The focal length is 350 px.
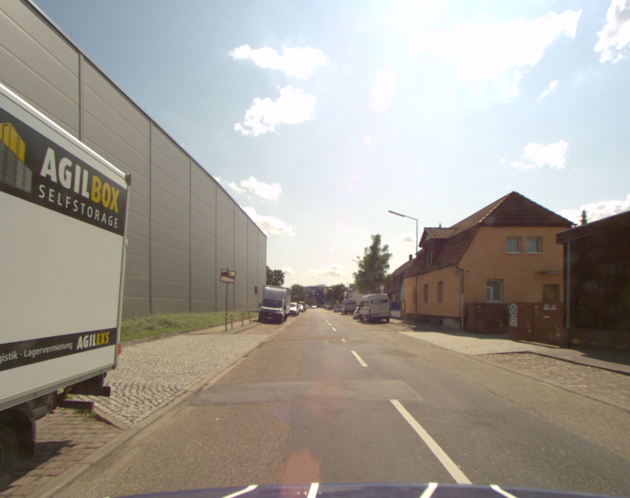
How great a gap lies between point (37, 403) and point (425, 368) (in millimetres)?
7494

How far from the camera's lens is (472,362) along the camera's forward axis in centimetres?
902

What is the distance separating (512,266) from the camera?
68.0ft

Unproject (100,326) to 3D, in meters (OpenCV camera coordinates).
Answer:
(-2.46, 0.90, 3.93)

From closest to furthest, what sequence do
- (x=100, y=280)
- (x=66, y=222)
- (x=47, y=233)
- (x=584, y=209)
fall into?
(x=47, y=233)
(x=66, y=222)
(x=100, y=280)
(x=584, y=209)

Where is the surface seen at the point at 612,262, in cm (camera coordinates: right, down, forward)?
(885, 44, 1046)

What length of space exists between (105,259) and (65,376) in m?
1.34

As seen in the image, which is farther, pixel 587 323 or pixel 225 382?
pixel 587 323

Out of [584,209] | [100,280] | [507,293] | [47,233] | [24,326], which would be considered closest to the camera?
[24,326]

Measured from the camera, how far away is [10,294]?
2.73 meters

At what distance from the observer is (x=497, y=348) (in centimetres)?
1173

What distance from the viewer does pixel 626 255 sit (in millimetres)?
10007

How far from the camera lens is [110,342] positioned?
13.5 ft

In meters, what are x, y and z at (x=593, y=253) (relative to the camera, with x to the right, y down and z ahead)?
(8.87, 0.22, 11.23)

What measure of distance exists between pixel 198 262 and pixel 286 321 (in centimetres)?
1172

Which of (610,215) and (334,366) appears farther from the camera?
(610,215)

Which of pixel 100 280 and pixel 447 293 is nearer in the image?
pixel 100 280

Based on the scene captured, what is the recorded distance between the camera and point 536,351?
10293mm

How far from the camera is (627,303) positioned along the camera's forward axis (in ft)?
32.1

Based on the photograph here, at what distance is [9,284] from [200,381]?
5420mm

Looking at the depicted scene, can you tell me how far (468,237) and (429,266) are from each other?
4.71 metres

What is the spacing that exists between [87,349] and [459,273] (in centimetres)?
2033

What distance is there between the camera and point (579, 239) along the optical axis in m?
11.8
